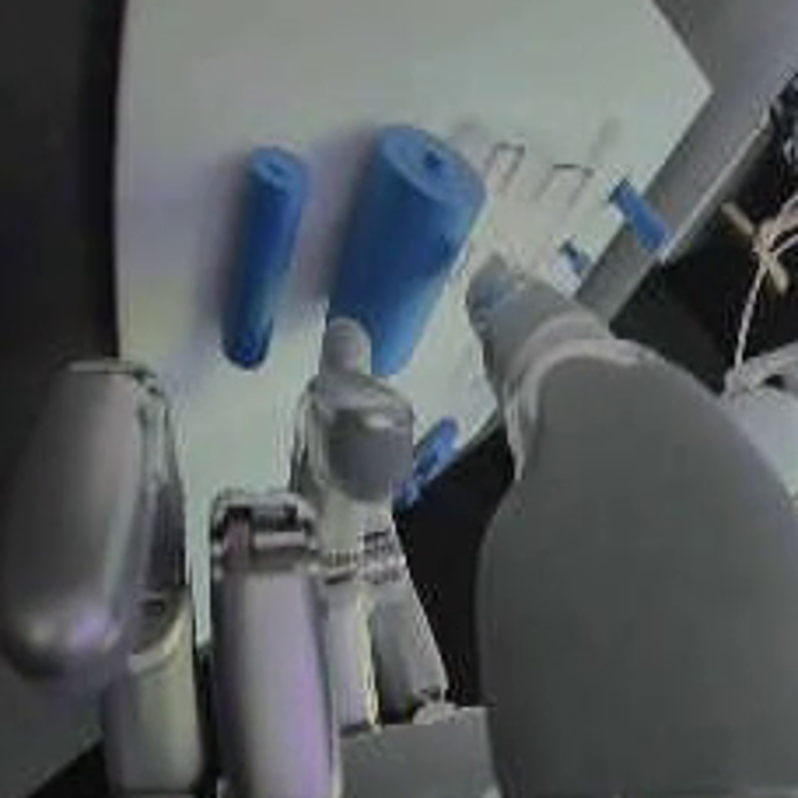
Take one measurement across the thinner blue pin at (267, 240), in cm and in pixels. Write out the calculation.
Physical size ≈ 4.7 cm
Edge pixels: (248, 365), (281, 150)
Size in pixels = √((281 − 248)² + (365 − 150)²) = 218 px
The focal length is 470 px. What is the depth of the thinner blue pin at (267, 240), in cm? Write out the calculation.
Distance = focal length × physical size / size in pixels = 470 × 4.7 / 218 = 10.1 cm
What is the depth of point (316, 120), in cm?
10.3
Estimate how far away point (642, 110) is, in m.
0.229
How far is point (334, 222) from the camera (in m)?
0.133
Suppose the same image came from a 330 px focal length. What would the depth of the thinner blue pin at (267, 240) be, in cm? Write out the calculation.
Distance = focal length × physical size / size in pixels = 330 × 4.7 / 218 = 7.1 cm
